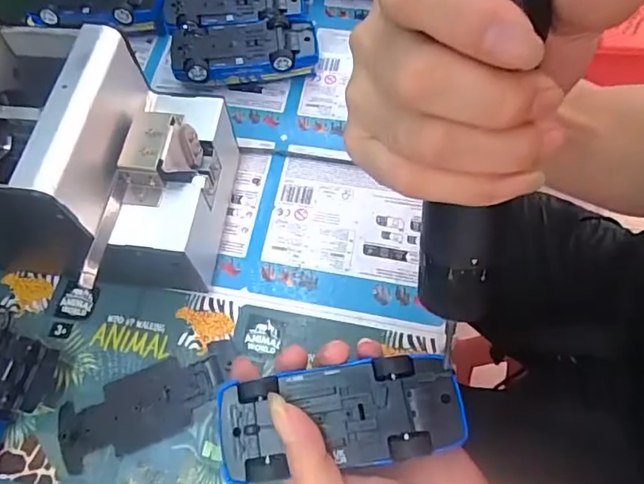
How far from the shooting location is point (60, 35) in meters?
0.308

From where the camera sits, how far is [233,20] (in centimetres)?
44.3

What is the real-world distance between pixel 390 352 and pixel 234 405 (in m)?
0.125

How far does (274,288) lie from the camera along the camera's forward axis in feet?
1.252

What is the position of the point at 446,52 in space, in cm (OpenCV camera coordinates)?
(3.8, -5.7, 15.2)

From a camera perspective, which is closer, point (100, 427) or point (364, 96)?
point (364, 96)

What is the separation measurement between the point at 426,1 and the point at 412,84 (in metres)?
0.024

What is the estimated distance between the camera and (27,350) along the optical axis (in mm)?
341

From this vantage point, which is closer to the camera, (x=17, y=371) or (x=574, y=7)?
(x=574, y=7)

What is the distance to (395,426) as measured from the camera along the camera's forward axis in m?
0.280

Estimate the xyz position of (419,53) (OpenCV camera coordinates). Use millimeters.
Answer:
(30, -58, 154)

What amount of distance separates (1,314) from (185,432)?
6.46 inches

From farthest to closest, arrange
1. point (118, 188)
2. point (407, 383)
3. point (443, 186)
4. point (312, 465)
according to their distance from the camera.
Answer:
point (118, 188) > point (407, 383) > point (312, 465) > point (443, 186)

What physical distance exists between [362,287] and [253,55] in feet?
0.717

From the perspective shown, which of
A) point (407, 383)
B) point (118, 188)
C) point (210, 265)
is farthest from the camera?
point (210, 265)

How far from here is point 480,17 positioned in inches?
5.63

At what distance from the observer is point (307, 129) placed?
439mm

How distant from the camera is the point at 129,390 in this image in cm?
35.2

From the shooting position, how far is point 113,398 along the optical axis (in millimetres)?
350

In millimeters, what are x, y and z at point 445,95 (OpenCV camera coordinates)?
(38, -46, 157)

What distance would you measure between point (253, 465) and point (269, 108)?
0.962 feet

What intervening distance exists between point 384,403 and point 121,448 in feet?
0.588

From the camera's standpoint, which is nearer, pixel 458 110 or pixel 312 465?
pixel 458 110
